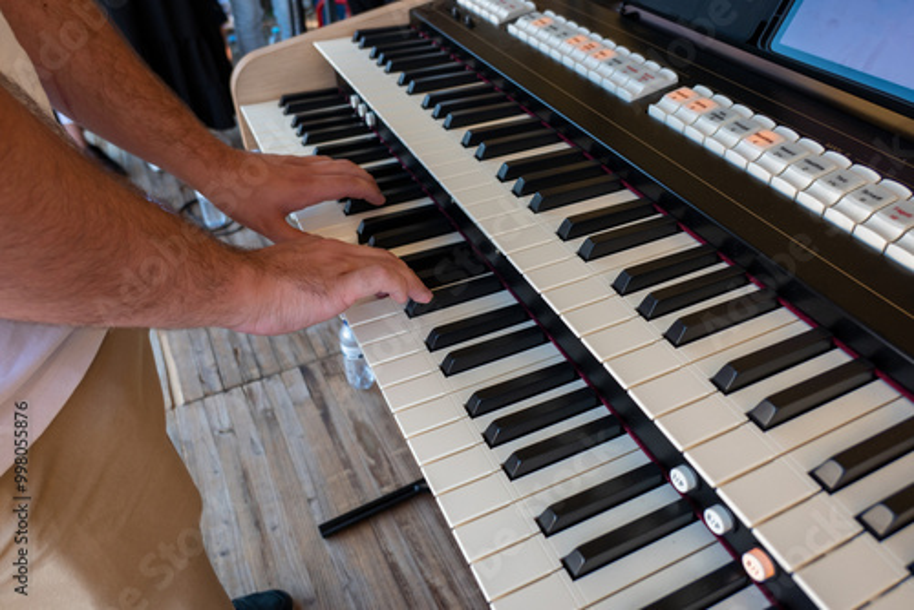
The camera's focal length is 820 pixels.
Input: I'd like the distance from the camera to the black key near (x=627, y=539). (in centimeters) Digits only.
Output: 51.9
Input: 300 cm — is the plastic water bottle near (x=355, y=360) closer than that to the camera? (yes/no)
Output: Yes
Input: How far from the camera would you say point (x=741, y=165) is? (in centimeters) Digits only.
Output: 61.3
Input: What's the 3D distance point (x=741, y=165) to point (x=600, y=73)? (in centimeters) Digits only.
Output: 17.8
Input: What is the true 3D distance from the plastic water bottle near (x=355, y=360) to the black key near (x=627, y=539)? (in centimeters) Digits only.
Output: 69.6
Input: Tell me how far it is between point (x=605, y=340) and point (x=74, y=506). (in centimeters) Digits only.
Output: 39.1
